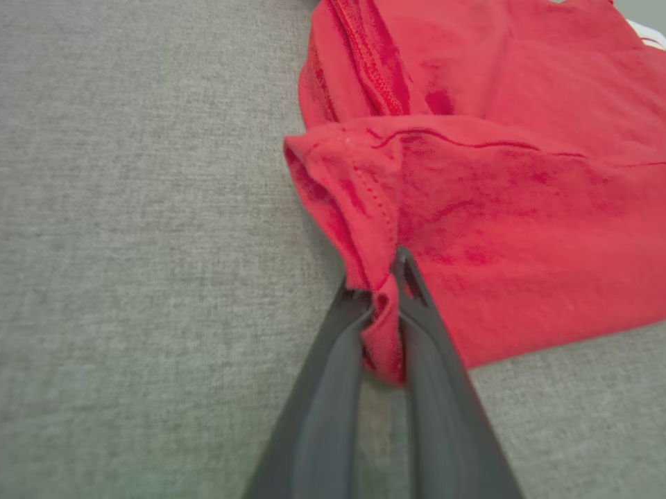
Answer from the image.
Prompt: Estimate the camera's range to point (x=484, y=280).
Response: ~0.10 metres

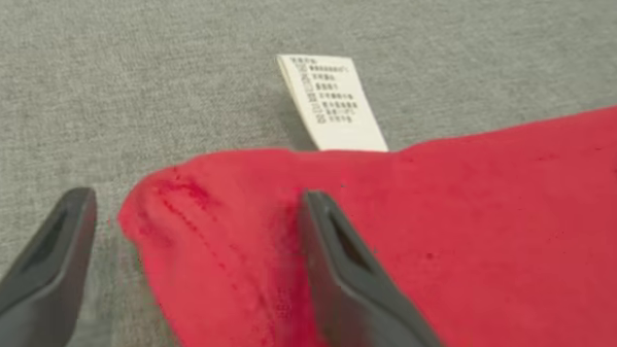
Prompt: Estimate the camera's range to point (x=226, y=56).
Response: ~0.16 metres

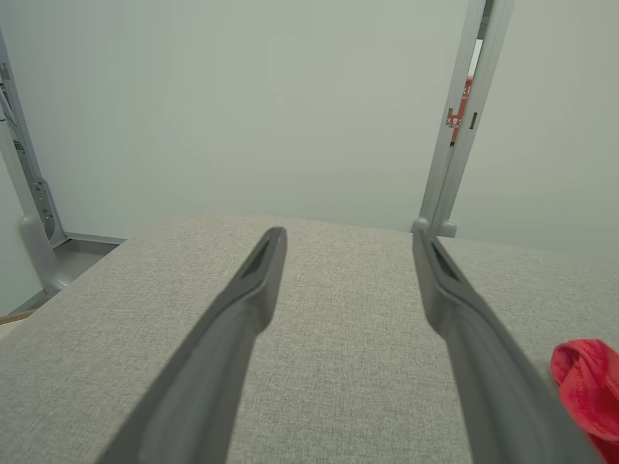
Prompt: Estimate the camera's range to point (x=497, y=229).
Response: ~0.74 metres

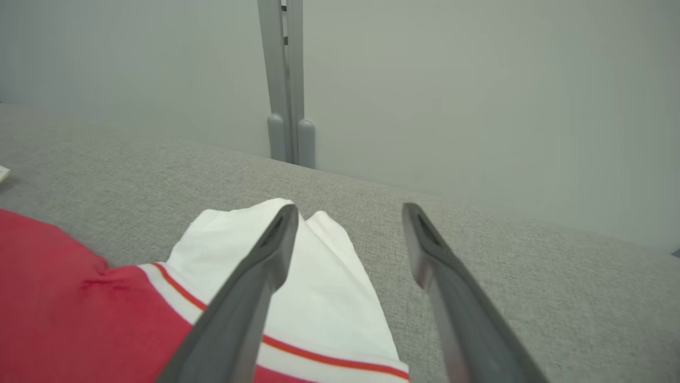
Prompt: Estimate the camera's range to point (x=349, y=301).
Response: ~0.17 metres

